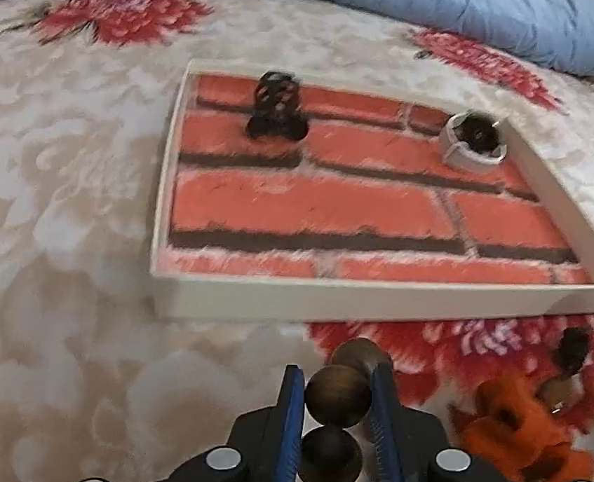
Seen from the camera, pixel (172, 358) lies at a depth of 7.7 inches.
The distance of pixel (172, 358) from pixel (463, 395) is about 6.0 inches.
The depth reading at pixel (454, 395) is 8.3 inches.
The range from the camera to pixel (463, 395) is 8.3 inches.
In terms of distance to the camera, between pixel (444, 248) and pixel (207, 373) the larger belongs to pixel (444, 248).
